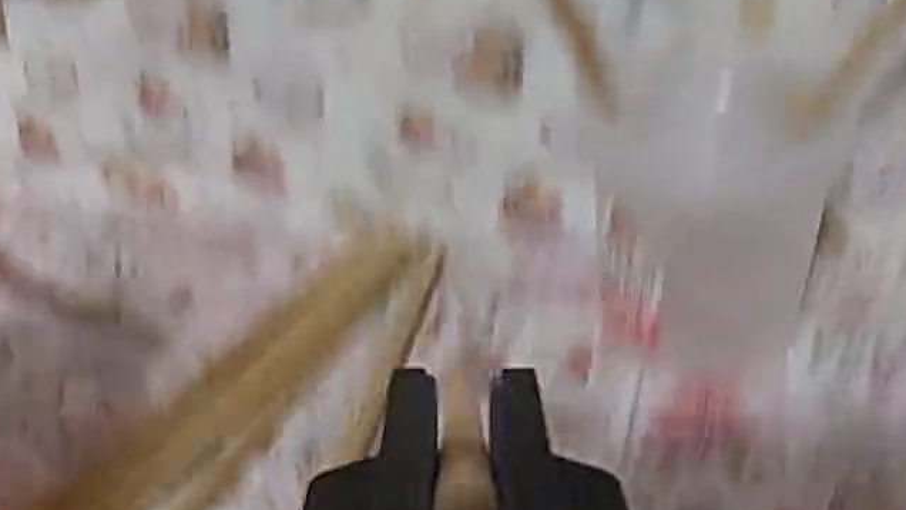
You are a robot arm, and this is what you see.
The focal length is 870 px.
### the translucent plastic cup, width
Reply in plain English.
Edge to edge, the translucent plastic cup spans 7.2 cm.

